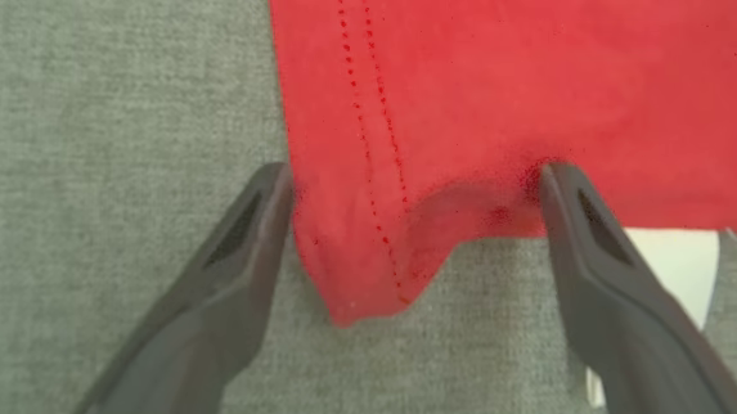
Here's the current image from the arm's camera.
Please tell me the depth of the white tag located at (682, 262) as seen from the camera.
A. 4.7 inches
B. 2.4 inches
A
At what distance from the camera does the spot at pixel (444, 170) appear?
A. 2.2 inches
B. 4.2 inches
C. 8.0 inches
B
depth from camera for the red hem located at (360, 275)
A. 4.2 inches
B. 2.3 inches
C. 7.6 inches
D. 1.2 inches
A
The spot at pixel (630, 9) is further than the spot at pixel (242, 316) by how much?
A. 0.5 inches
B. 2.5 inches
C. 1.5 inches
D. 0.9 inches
C
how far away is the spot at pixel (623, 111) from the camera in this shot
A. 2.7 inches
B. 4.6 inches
B
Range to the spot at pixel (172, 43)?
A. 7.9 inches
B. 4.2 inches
B
